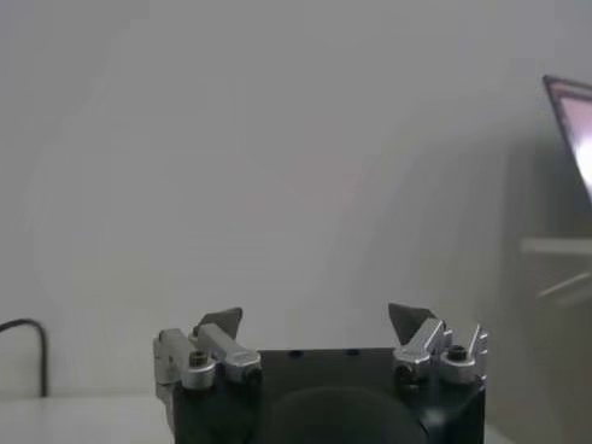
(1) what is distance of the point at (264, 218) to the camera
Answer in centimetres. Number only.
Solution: 55.7
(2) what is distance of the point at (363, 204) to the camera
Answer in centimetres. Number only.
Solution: 60.2
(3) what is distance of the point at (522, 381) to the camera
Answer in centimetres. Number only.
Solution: 66.0
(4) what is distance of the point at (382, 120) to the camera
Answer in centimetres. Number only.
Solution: 61.1
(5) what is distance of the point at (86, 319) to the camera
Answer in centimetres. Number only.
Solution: 48.9
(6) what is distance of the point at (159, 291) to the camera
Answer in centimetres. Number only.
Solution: 51.4
